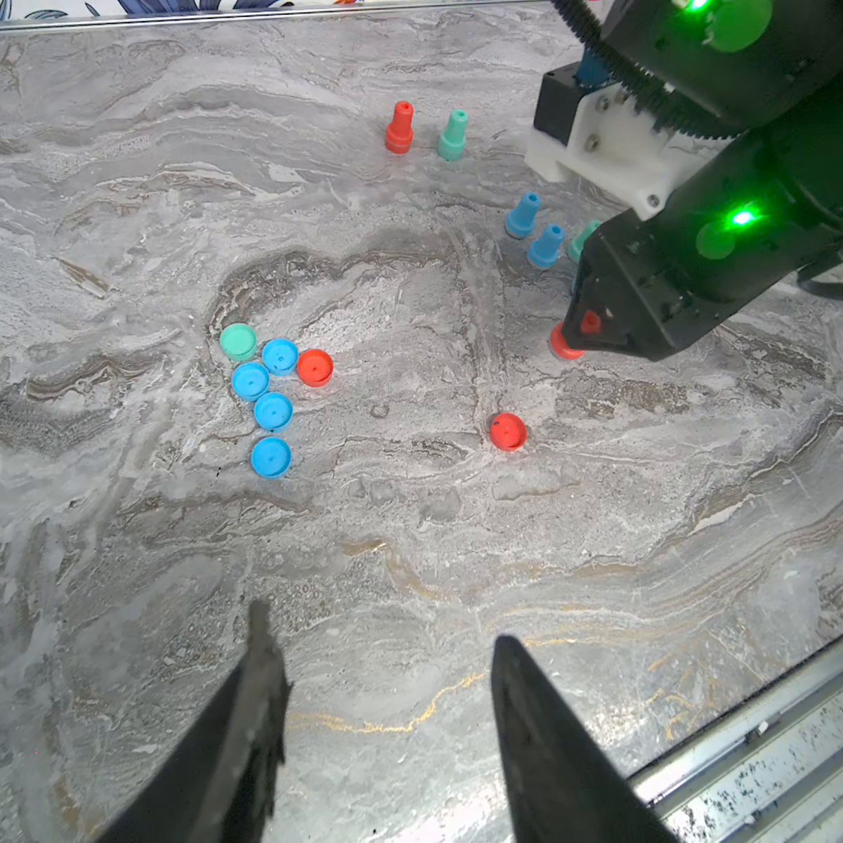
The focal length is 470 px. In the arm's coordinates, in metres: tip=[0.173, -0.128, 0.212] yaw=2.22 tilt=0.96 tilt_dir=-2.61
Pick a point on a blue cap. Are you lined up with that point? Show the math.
Blue cap: pixel (269, 461)
Where the gripper would land, going straight down: (330, 661)
Gap right in the image ≈ -0.046 m
Gap up in the image ≈ 0.111 m
Image right, in the arm's axes = (cos(yaw), sin(yaw)) = (cos(2.22), sin(2.22)) = (-0.605, 0.797)
Image up, in the arm's axes = (-sin(yaw), cos(yaw)) = (-0.797, -0.605)
Move = gap right * image right + gap up * image up = -0.046 * (-0.605, 0.797) + 0.111 * (-0.797, -0.605) = (-0.061, -0.104) m
Target = tip + move = (0.173, -0.128) + (-0.061, -0.104) = (0.112, -0.232) m
Distance to move = sqrt((-0.061)^2 + (-0.104)^2) = 0.121 m
Lined up (within 0.02 m)? 0.121 >= 0.02, so no
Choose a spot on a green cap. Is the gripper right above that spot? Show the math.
Green cap: pixel (237, 338)
Where the gripper would land, going straight down: (330, 661)
Gap right in the image ≈ -0.078 m
Gap up in the image ≈ 0.198 m
Image right, in the arm's axes = (cos(yaw), sin(yaw)) = (cos(2.22), sin(2.22)) = (-0.605, 0.797)
Image up, in the arm's axes = (-sin(yaw), cos(yaw)) = (-0.797, -0.605)
Move = gap right * image right + gap up * image up = -0.078 * (-0.605, 0.797) + 0.198 * (-0.797, -0.605) = (-0.111, -0.182) m
Target = tip + move = (0.173, -0.128) + (-0.111, -0.182) = (0.062, -0.310) m
Distance to move = sqrt((-0.111)^2 + (-0.182)^2) = 0.213 m
Lined up (within 0.02 m)? 0.213 >= 0.02, so no
